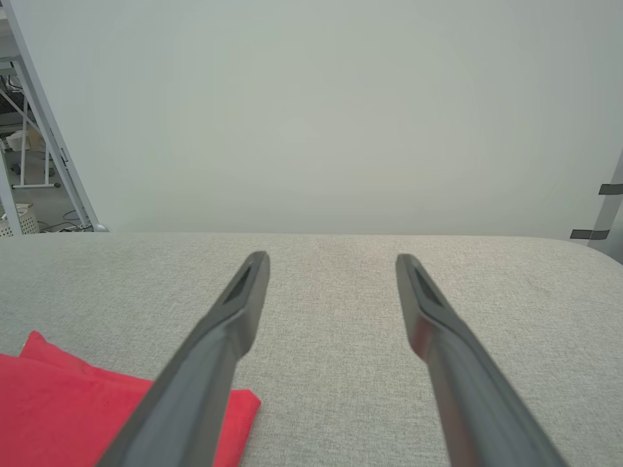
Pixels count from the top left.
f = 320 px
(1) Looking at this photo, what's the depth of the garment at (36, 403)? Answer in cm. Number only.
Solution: 23.0
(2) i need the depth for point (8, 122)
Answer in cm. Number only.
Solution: 224.1
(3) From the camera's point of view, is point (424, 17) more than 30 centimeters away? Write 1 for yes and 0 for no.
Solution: 1
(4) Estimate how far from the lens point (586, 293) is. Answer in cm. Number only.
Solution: 33.4
